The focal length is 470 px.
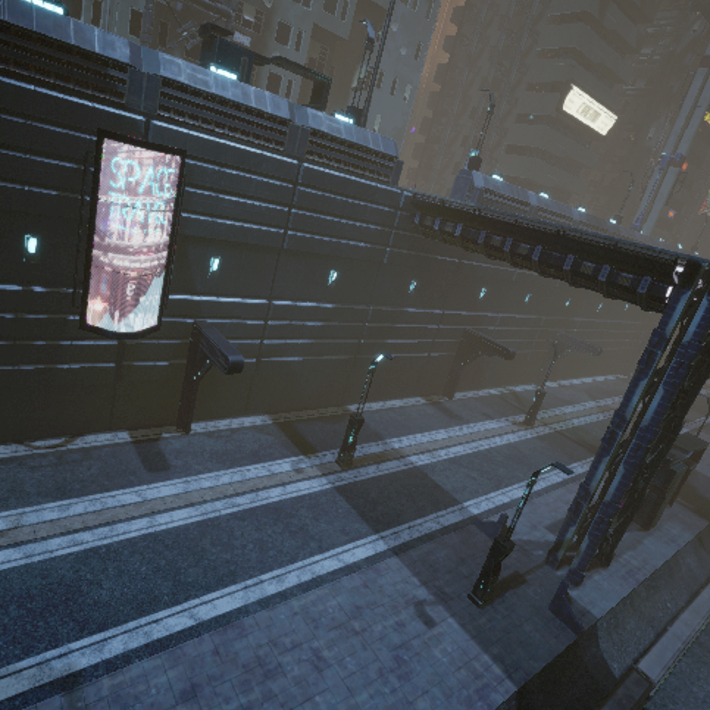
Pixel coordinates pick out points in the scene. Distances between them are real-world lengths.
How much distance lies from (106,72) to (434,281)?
1860 cm

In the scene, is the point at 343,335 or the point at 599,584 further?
the point at 343,335

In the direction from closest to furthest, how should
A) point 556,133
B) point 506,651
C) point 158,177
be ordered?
point 506,651
point 158,177
point 556,133

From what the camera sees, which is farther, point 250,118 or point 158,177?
point 250,118

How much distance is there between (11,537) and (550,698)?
16061 millimetres

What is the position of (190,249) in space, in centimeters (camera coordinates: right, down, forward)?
(-634, -410, 1764)

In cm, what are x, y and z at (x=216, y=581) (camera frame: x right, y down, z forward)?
(-403, 651, 1386)

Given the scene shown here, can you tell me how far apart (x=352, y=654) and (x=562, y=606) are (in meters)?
7.59

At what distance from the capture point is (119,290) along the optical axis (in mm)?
16780

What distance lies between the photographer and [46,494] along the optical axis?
1498cm

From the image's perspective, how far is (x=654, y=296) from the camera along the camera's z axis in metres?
15.8

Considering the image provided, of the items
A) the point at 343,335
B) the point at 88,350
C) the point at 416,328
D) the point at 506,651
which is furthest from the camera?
the point at 416,328

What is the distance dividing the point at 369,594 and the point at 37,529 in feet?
33.0

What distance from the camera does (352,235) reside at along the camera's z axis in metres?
21.8

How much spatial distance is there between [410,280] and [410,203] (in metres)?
4.37

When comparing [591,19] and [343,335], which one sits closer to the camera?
[343,335]

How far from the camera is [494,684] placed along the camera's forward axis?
1340 cm

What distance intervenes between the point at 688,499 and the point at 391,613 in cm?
2183

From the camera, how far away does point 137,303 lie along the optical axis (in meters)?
17.1

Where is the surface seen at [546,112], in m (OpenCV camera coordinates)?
(18.50, -23.68, 45.17)

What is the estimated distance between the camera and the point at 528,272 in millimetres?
32447

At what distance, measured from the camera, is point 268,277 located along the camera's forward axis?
20270 millimetres

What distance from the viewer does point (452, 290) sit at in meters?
28.5
